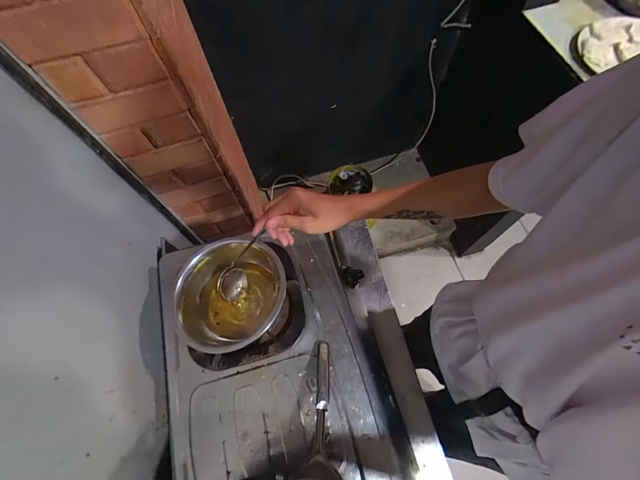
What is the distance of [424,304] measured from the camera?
138.0cm

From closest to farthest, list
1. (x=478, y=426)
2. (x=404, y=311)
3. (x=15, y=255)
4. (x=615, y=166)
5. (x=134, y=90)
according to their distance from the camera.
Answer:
(x=615, y=166), (x=15, y=255), (x=478, y=426), (x=134, y=90), (x=404, y=311)

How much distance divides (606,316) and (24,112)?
2.264ft

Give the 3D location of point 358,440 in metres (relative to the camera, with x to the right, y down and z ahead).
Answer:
(0.060, 0.318, 0.492)

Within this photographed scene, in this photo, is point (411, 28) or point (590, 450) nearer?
point (590, 450)

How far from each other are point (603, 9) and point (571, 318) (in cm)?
95.9

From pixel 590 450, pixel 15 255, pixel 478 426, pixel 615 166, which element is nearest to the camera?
pixel 615 166

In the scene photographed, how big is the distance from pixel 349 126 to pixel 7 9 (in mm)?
1127

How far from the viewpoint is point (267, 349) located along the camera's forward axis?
1.752 feet

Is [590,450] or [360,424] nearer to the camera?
[590,450]

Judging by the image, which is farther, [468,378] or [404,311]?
[404,311]

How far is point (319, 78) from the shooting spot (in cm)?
103.8

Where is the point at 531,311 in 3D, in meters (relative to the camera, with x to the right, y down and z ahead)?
(0.207, 0.070, 0.304)

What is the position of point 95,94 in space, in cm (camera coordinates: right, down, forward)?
(-36.2, -23.5, 50.2)

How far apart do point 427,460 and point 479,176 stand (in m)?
0.511

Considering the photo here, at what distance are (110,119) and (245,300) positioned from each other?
0.396 m

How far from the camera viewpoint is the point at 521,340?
32.2cm

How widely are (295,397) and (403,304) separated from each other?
947 millimetres

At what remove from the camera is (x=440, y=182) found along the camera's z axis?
0.442m

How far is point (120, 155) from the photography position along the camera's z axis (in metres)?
0.625

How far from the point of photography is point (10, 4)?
1.245 feet

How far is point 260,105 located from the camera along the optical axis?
1.259 m

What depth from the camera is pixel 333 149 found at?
4.997 ft
